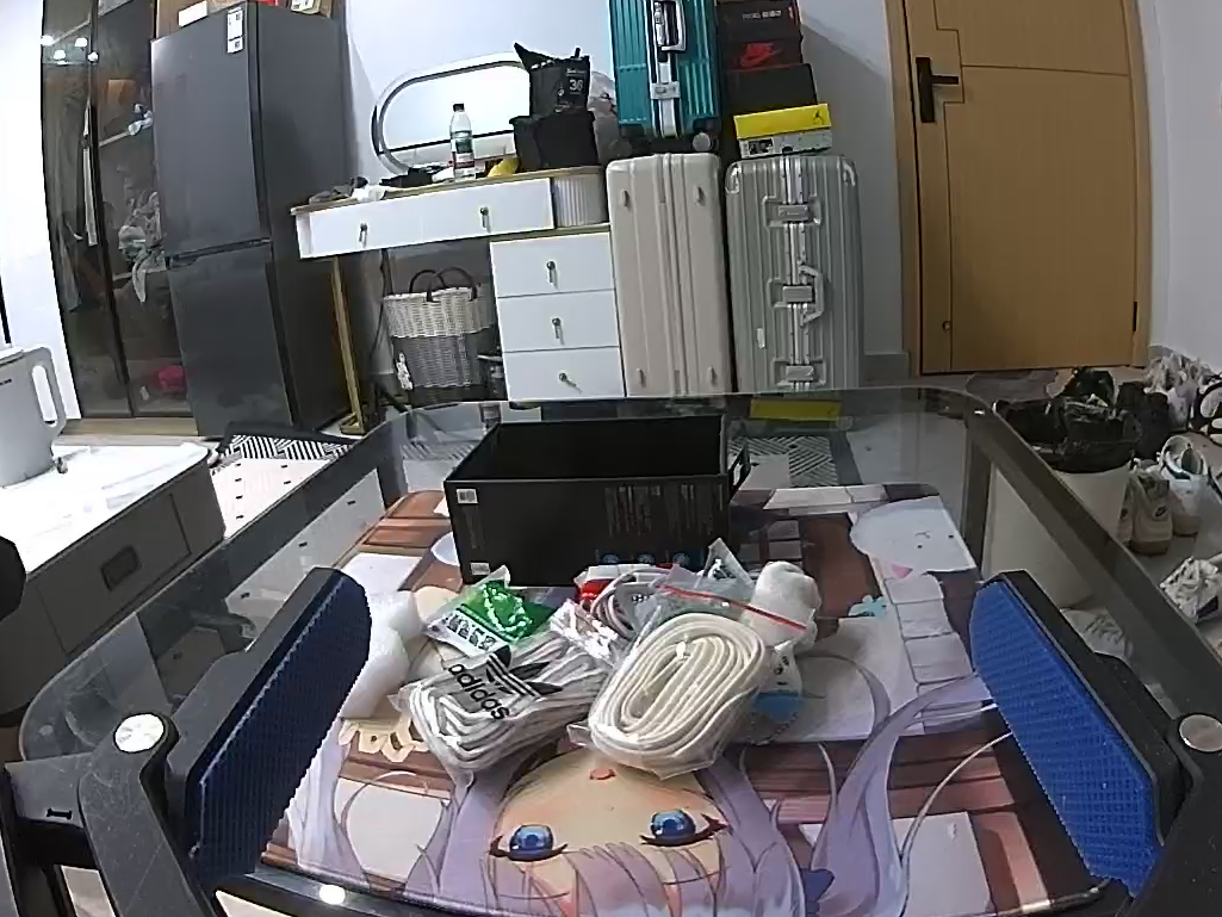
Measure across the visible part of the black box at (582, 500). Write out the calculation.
True size ~ 17.4 cm
Endpoints: (447, 506), (731, 495)
Size in the image = sqrt((731 - 447)**2 + (506 - 495)**2) = 284 px
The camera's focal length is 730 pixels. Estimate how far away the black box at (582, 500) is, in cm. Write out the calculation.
Depth = focal length * true size / size in the image = 730 * 17.4 / 284 = 44.7 cm
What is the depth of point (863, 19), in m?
2.097
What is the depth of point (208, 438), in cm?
218.4
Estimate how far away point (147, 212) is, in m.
2.096
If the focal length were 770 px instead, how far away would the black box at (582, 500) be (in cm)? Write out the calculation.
Depth = focal length * true size / size in the image = 770 * 17.4 / 284 = 47.2 cm
